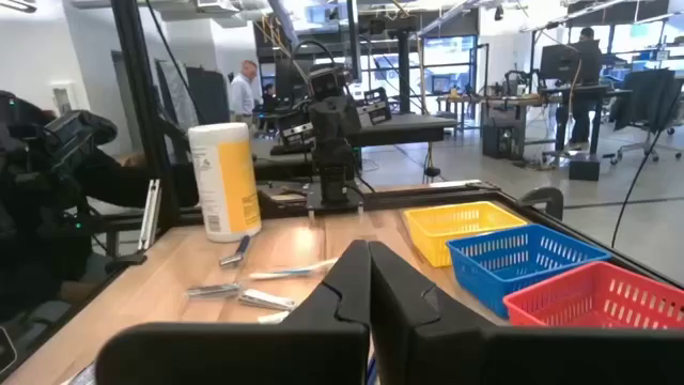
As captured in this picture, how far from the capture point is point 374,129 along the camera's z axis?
3.621 ft

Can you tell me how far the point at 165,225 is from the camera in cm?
74.3

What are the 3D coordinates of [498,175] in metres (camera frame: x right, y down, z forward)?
(1.841, -0.225, 4.007)

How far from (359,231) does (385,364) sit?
1.904 feet

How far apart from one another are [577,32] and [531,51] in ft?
1.94

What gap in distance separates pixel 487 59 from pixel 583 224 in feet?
9.83

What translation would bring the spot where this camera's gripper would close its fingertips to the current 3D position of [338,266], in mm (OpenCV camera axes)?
(-11, -1, -24)

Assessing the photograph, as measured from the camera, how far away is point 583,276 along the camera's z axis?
371 millimetres

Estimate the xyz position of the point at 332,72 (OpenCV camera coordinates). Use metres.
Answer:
(-0.011, -0.200, 0.564)

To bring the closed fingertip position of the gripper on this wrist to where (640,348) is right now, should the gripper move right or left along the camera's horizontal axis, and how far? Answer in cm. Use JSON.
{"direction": "right", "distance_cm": 2.0}

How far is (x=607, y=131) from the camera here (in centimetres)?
479.5

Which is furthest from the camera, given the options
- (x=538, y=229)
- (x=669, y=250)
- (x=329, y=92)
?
(x=669, y=250)

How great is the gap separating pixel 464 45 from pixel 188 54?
3799 mm

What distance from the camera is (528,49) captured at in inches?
183.88

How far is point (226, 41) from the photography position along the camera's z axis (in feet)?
15.47

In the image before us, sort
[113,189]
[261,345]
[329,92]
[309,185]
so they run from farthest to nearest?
[309,185] → [113,189] → [329,92] → [261,345]

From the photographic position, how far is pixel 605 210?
9.263 feet

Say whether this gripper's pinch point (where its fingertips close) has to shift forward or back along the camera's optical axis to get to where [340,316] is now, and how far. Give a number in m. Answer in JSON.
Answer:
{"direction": "back", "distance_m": 0.048}

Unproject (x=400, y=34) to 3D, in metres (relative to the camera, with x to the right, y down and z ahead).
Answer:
(0.252, -0.665, 1.434)

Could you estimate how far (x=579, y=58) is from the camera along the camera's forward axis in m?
3.71

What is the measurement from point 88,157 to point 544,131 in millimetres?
5361

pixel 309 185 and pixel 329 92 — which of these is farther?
pixel 309 185

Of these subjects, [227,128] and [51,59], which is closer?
[227,128]

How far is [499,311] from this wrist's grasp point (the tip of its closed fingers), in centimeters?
34.1

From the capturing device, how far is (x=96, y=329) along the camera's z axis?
41.8 cm

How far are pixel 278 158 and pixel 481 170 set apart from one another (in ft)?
12.42
